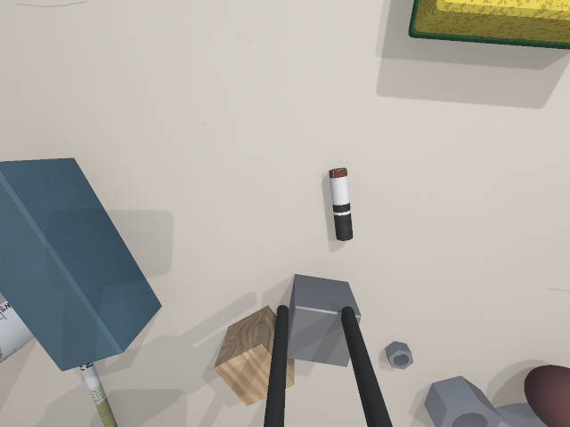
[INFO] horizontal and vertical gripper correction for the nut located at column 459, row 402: 10.6 cm right / 8.6 cm down
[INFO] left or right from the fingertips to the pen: left
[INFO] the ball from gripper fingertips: 16.9 cm
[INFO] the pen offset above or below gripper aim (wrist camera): 10.8 cm down
